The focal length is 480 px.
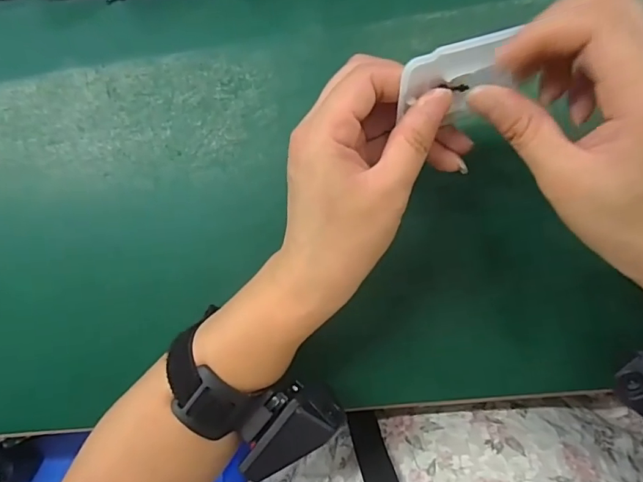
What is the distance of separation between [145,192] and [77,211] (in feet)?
0.161

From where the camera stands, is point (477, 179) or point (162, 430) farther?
point (477, 179)

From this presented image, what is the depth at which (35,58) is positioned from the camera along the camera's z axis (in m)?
0.328

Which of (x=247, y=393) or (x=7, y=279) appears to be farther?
(x=7, y=279)

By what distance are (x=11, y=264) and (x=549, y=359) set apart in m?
0.361

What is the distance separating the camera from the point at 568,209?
0.218 m

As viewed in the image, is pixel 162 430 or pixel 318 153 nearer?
pixel 318 153

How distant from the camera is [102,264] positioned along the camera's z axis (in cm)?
32.1

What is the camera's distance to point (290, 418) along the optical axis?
0.250 m

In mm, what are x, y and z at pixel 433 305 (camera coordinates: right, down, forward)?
(75, 44, 325)

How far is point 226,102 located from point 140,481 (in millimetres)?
235

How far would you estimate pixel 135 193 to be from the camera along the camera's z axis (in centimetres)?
32.0

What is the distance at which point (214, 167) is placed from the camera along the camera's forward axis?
12.53 inches

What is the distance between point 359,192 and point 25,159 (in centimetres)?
25.1

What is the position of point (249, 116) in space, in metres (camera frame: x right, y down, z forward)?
(-0.049, -0.082, 0.317)

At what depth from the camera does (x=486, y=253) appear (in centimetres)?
31.9

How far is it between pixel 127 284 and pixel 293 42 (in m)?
0.197

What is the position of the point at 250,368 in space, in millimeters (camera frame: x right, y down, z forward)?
(-36, 64, 237)

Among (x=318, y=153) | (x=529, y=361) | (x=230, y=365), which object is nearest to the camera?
(x=318, y=153)

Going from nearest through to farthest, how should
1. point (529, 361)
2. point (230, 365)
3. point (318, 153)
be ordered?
point (318, 153), point (230, 365), point (529, 361)

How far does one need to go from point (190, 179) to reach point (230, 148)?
34mm

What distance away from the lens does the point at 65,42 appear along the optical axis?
327mm

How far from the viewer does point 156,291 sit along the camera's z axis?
319mm
